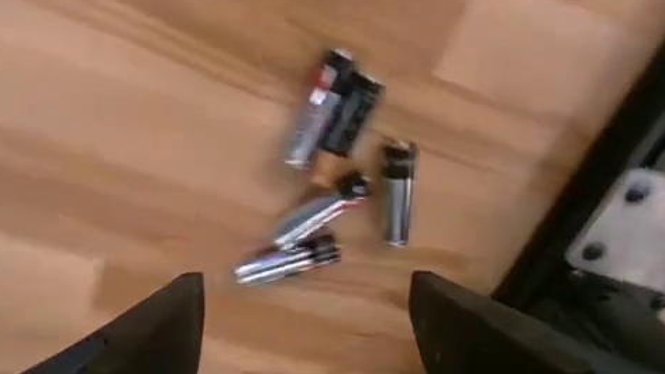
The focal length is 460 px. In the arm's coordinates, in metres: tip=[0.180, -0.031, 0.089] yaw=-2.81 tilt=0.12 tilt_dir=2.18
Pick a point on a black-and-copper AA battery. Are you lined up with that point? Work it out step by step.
Black-and-copper AA battery: pixel (400, 153)
Going straight down, the gripper lands at: (289, 147)
Offset right in the image ≈ 0.049 m
Offset up in the image ≈ -0.002 m
Image right, in the arm's axes = (cos(yaw), sin(yaw)) = (cos(-2.81), sin(-2.81)) = (-0.946, -0.326)
Image up, in the arm's axes = (-sin(yaw), cos(yaw)) = (0.326, -0.946)
Move = offset right · image right + offset up · image up = 0.049 · (-0.946, -0.326) + (-0.002) · (0.326, -0.946) = (-0.047, -0.014) m
Target = tip + move = (0.180, -0.031) + (-0.047, -0.014) = (0.133, -0.045) m
Distance to move = √((-0.047)² + (-0.014)²) = 0.049 m
Lined up (within 0.02 m)? 0.049 ≥ 0.02, so no
